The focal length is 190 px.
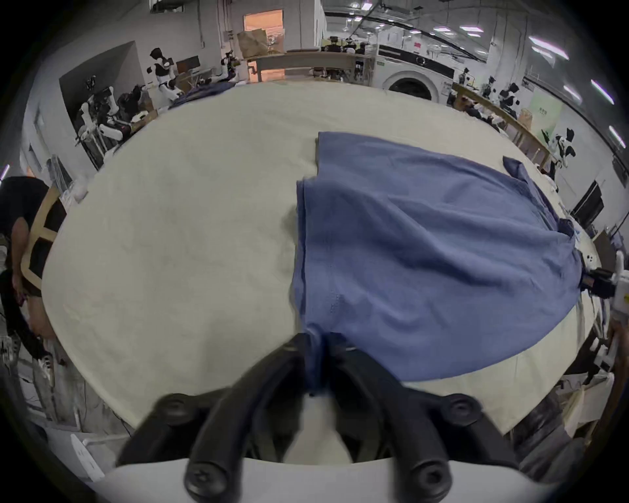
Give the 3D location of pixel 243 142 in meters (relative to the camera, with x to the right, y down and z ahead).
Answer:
(-0.110, -0.168, 0.242)

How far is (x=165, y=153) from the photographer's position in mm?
251

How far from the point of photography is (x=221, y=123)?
295 millimetres

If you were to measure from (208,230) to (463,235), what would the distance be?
29.6 cm

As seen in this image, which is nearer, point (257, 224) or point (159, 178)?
point (257, 224)

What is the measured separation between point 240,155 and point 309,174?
0.357 ft

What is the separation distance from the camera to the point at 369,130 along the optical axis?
272mm

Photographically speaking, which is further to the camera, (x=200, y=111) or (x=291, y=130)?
(x=200, y=111)

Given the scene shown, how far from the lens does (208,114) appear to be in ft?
1.131

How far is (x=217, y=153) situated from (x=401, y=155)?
0.895 ft

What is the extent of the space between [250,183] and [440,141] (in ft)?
1.232

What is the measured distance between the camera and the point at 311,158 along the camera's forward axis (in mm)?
218

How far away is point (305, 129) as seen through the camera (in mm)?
261

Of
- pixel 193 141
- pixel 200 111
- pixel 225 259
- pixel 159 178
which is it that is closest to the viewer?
pixel 225 259

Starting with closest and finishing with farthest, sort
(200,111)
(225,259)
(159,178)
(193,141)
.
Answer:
(225,259) → (159,178) → (193,141) → (200,111)

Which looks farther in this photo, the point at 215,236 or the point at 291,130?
the point at 291,130

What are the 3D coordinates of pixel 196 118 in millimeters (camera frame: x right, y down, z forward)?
(-317, -358, 346)

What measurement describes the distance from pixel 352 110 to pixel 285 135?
0.202m

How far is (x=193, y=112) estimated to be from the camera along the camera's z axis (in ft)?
1.264

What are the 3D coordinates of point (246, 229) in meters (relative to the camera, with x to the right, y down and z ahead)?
(-0.065, -0.021, 0.171)

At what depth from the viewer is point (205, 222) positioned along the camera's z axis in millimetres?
173

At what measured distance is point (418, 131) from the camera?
297mm

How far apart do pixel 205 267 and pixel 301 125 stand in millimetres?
267
